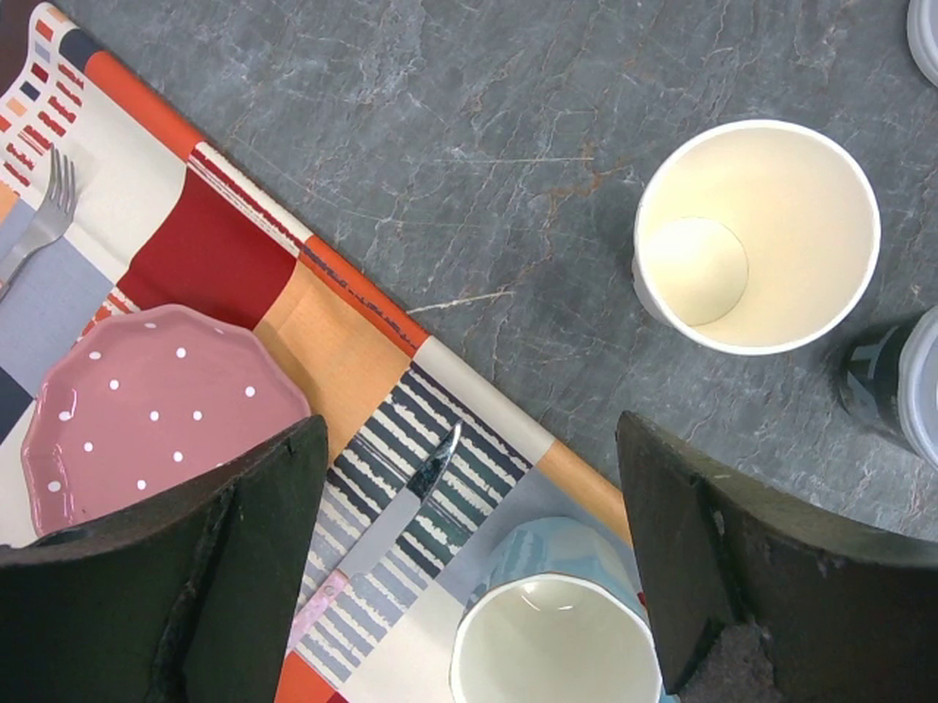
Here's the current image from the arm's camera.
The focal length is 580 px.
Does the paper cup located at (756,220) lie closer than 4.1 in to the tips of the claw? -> no
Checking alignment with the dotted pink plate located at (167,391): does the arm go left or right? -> left
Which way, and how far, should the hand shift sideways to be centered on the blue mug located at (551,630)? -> right 4.2 cm
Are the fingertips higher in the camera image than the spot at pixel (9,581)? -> yes
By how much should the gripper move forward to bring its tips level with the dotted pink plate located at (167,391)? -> 12.9 cm
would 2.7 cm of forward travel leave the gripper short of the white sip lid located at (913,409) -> yes
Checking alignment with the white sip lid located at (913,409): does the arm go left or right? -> right
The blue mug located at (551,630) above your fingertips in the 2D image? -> no
